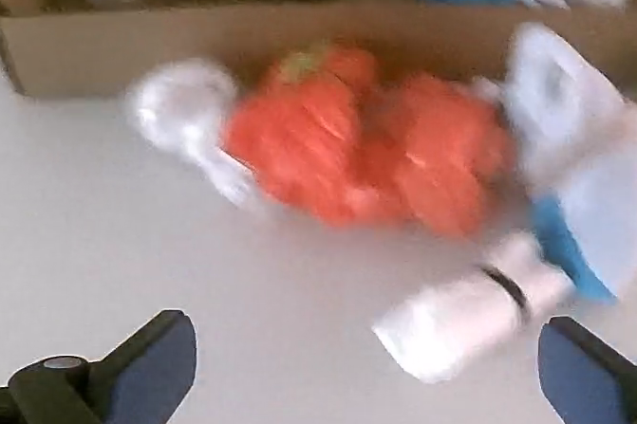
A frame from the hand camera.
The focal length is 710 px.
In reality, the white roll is 24 millimetres wide.
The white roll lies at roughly 208 millimetres from the camera.
